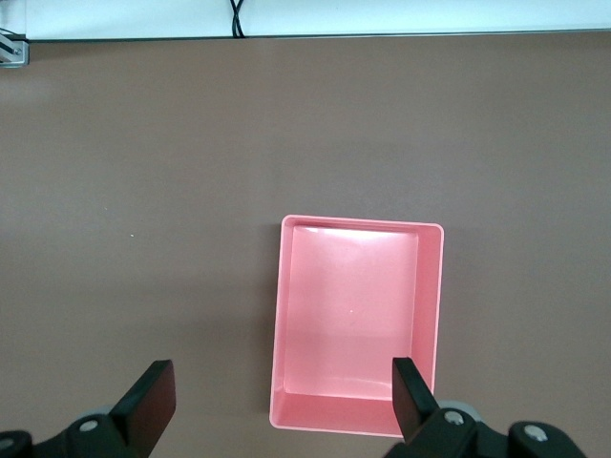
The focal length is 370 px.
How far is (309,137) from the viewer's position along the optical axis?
64.5 centimetres

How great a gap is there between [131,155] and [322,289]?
0.416m

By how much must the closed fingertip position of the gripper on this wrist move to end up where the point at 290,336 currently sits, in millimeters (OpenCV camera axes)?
(-19, 126, 484)

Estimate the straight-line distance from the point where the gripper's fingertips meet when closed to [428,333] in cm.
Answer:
46.9

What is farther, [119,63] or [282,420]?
[119,63]

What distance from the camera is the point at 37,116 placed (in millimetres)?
663

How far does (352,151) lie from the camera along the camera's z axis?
0.643m

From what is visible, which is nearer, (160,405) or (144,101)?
(160,405)

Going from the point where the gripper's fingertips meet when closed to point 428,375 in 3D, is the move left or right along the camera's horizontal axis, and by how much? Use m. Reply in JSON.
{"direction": "right", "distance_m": 0.194}

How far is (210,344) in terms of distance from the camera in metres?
0.650

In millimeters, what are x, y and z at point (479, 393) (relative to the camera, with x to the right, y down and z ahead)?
(297, 282, 633)

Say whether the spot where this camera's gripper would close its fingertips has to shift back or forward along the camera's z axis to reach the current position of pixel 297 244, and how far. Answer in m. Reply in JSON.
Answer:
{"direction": "forward", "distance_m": 0.485}

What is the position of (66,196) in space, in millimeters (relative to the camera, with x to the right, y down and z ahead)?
(-435, -62, 660)

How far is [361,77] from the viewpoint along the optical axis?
642 millimetres

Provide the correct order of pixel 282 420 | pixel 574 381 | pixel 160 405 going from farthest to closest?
pixel 574 381, pixel 282 420, pixel 160 405

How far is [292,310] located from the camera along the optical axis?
25.50 inches

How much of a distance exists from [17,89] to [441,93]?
759 mm

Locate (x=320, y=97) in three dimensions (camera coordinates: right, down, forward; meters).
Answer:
(0.022, -0.232, 0.645)

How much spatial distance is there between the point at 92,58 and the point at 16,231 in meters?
0.341

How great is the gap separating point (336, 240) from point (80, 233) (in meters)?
0.459

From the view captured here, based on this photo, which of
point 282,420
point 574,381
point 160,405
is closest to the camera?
point 160,405

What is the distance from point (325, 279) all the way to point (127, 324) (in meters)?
0.362

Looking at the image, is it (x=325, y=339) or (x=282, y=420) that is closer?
(x=282, y=420)

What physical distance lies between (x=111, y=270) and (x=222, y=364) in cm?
26.0

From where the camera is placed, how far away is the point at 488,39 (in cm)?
63.5

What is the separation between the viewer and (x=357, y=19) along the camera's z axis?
640 millimetres

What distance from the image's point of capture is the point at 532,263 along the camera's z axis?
631mm
